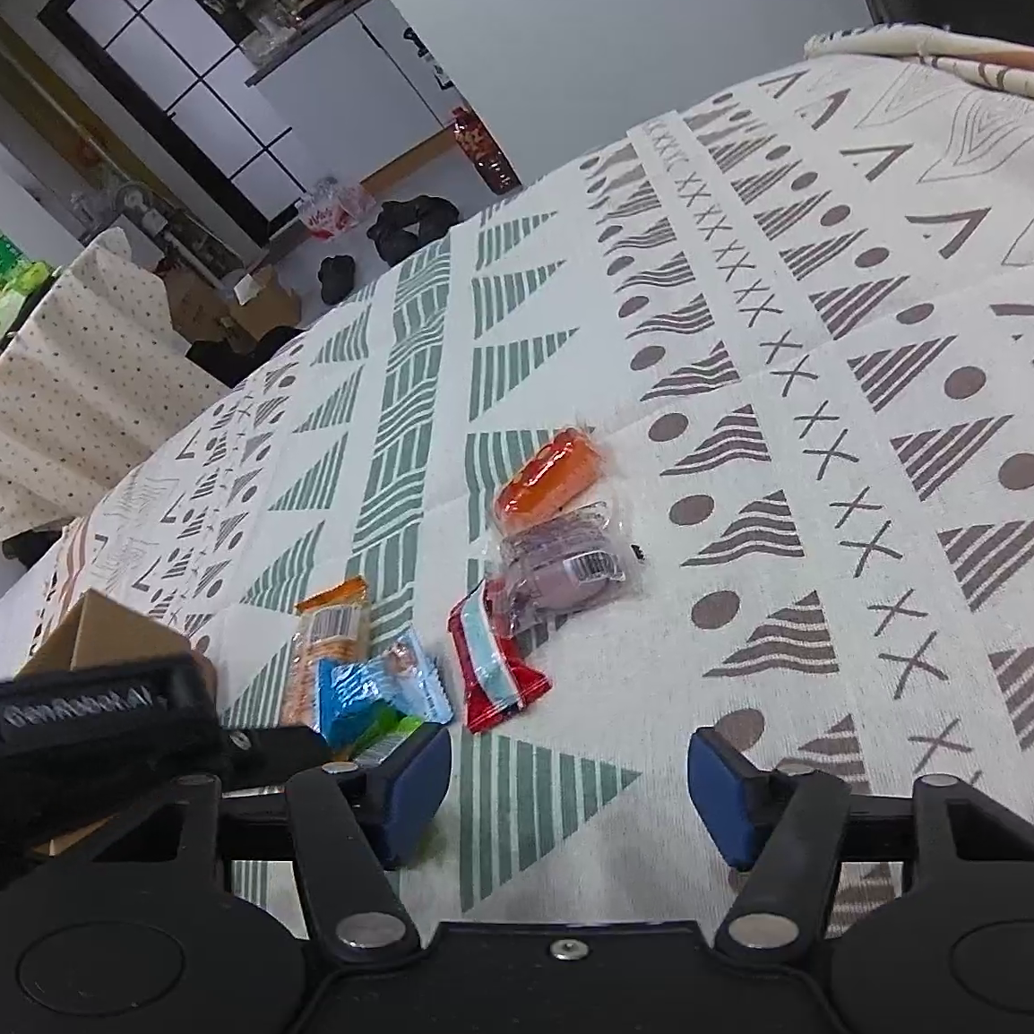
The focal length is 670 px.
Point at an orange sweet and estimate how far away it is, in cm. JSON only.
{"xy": [551, 476], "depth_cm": 27.9}
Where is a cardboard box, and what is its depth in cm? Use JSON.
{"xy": [94, 628], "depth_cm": 28.5}
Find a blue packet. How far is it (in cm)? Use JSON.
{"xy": [372, 691], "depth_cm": 24.6}
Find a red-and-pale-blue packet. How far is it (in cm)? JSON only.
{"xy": [497, 664], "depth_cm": 24.0}
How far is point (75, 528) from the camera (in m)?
0.72
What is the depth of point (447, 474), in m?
0.34
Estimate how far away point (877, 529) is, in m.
0.20
